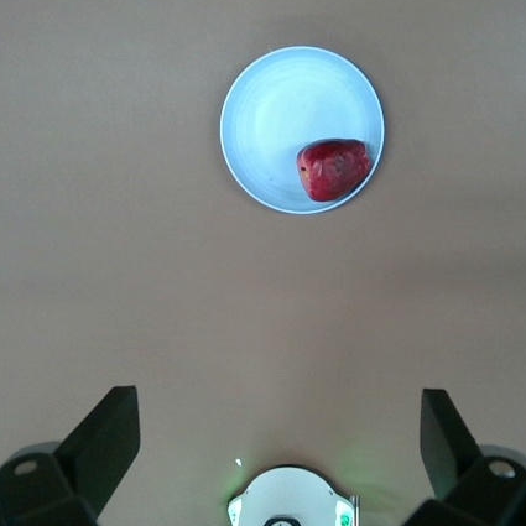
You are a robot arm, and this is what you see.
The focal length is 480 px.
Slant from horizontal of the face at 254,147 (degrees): 19°
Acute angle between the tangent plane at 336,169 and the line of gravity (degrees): 71°
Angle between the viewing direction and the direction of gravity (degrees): 18°
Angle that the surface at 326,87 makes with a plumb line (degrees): 81°
